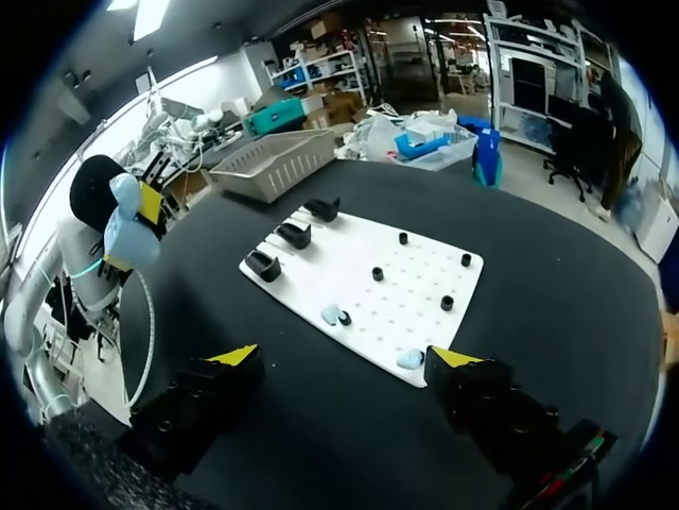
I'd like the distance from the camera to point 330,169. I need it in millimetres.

483 mm

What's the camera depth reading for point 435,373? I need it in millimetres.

94 mm

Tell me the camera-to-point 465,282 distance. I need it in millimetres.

210 mm

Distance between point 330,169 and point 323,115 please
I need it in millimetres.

2467 mm

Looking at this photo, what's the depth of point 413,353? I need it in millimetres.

151 mm

